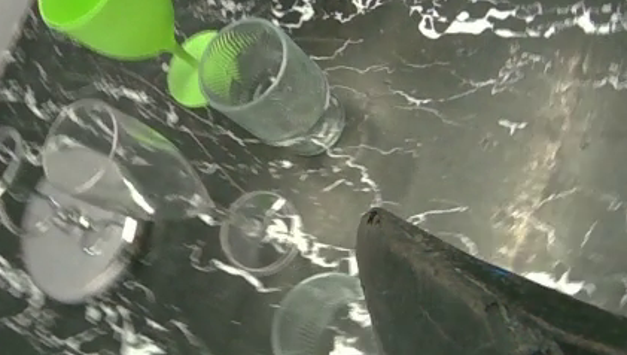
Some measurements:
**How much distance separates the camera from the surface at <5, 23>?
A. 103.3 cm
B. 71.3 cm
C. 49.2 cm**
B

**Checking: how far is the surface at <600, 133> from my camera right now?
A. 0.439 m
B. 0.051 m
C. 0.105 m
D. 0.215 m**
A

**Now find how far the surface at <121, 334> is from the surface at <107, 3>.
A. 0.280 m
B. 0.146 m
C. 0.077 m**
A

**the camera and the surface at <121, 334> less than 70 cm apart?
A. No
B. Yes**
B

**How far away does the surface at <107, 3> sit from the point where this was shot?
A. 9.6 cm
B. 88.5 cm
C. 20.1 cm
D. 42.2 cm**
D

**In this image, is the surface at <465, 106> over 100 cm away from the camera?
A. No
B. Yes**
A

